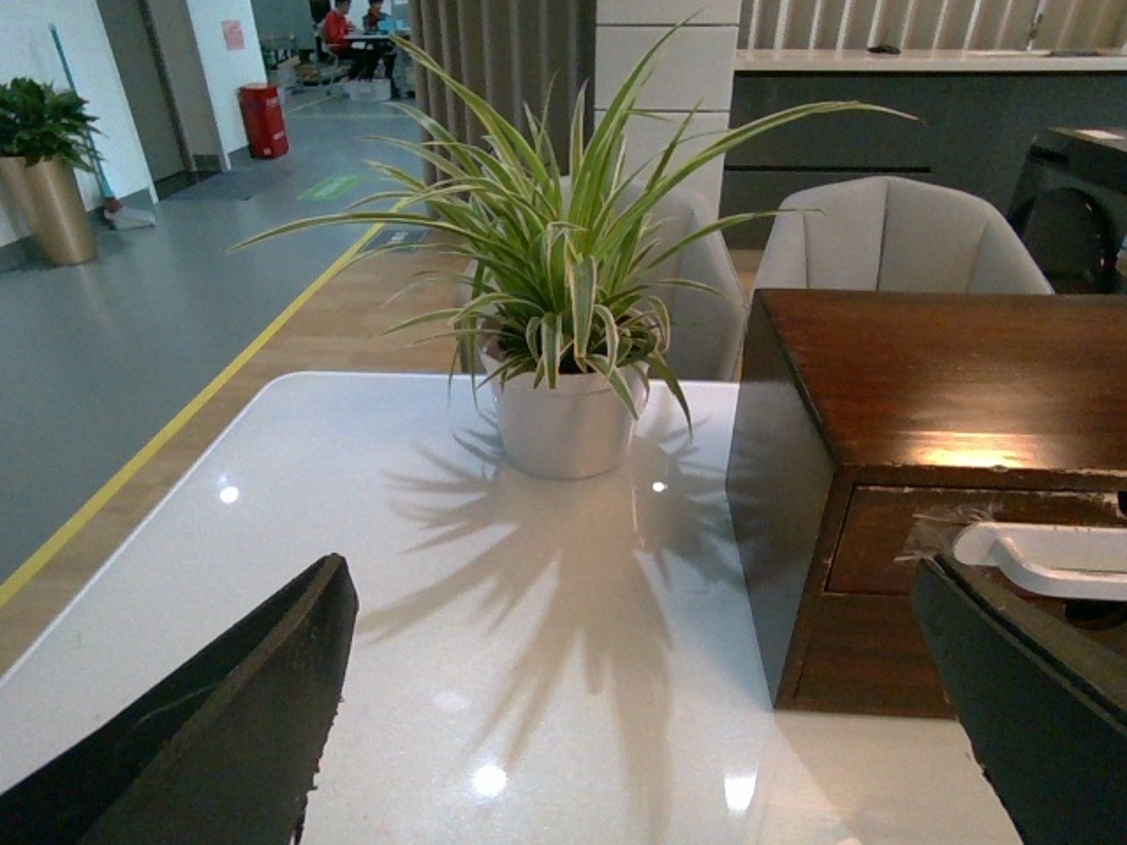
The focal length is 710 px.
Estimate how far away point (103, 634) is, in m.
0.548
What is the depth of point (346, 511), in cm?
68.3
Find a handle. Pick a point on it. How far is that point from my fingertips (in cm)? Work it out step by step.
Where the fingertips would meet: at (624, 580), depth ≈ 10.2 cm
Handle: at (1048, 557), depth ≈ 36.5 cm
Forward = object depth − fingertip depth = 36.5 − 10.2 = 26.3 cm
Right of the fingertips ≈ 24.6 cm
Down from the fingertips ≈ 4.4 cm
Straight-line distance = √(forward² + right² + down²) = √(26.3² + 24.6² + 4.4²) = 36.3 cm
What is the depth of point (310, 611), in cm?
8.5
